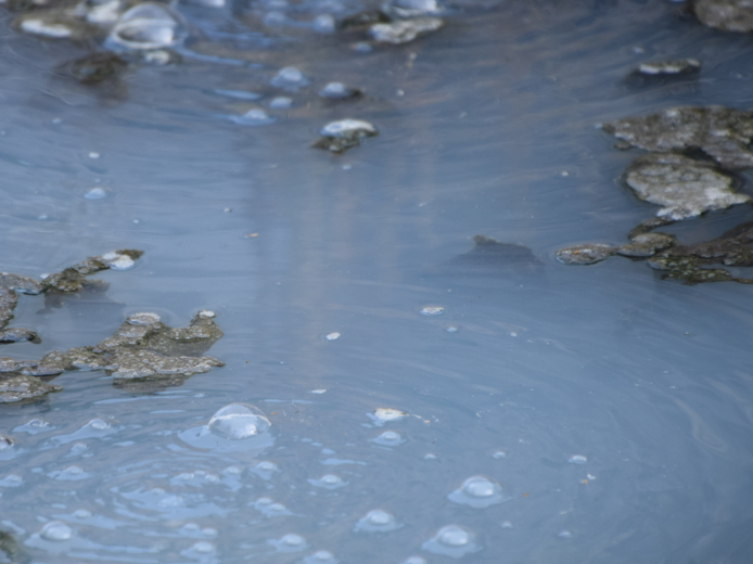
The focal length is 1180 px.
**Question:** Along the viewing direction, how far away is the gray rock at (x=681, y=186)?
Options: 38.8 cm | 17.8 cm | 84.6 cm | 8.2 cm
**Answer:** 84.6 cm

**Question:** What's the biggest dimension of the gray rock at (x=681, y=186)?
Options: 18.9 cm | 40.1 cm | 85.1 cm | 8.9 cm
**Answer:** 8.9 cm

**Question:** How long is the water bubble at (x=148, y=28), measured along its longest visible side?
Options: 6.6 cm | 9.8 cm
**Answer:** 6.6 cm

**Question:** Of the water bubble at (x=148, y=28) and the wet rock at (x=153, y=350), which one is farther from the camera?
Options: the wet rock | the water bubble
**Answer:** the water bubble

